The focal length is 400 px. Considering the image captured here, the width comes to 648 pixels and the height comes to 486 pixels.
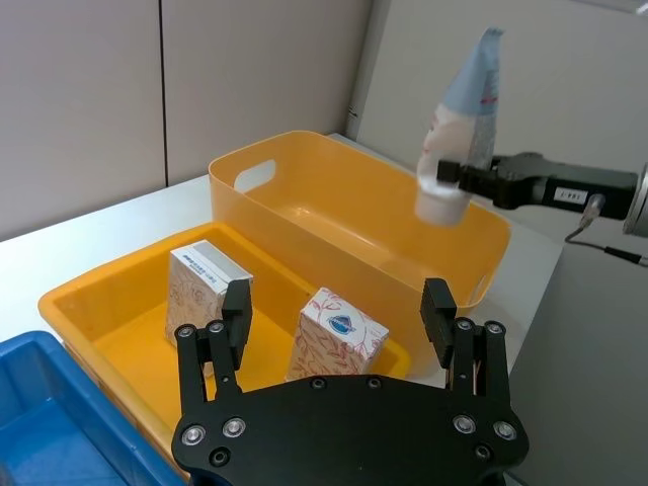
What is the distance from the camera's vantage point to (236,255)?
40.5 centimetres

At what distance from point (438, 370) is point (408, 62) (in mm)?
573

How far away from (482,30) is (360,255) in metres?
0.436

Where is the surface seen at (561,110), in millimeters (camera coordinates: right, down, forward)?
(374, -209, 621)

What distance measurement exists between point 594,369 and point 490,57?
675 mm

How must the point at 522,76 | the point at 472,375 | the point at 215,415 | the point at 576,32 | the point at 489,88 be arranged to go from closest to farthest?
the point at 215,415 → the point at 472,375 → the point at 489,88 → the point at 576,32 → the point at 522,76

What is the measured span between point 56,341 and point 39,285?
0.153m

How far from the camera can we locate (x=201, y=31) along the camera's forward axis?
471mm

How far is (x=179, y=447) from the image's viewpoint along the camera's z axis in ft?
0.339

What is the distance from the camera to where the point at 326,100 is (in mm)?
807

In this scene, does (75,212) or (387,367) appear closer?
(387,367)

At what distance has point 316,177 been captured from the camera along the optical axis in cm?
54.5

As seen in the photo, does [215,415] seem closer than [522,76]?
Yes

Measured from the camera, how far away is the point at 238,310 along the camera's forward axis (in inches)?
6.36

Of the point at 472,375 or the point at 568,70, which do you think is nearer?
the point at 472,375

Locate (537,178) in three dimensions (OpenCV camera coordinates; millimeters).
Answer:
(163, -50, 302)

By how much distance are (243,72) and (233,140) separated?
114mm

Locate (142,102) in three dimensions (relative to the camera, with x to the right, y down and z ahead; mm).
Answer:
(-215, -168, 471)

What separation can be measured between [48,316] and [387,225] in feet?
1.225

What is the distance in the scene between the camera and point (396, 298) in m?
0.335

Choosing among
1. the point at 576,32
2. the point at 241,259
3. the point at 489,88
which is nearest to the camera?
the point at 489,88

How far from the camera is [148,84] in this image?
46.2 centimetres

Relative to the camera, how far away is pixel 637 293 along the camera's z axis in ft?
2.116
